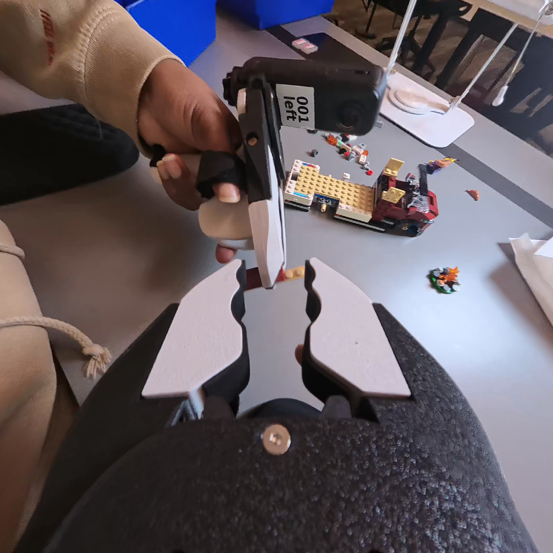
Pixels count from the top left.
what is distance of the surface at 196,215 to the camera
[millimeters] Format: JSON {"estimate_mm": 265}
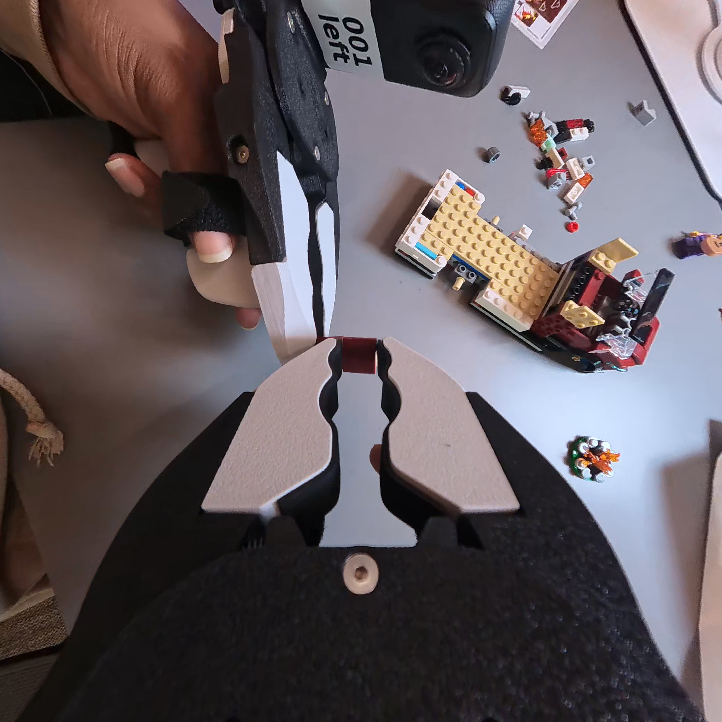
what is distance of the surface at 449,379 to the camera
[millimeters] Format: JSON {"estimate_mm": 101}
